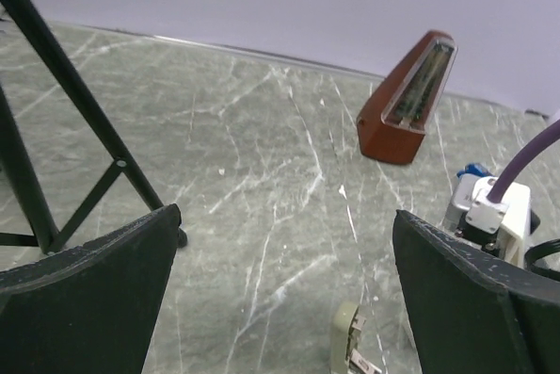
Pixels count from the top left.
**Question:** Figure out whether the tripod @ (x=15, y=162) lies left or right of the hand.
1) right
2) left
**Answer:** 2) left

**Question:** How far is the tripod @ (x=15, y=162) beyond where the jaws currently end, along the gripper axis?
1) 89 millimeters
2) 46 millimeters
**Answer:** 1) 89 millimeters

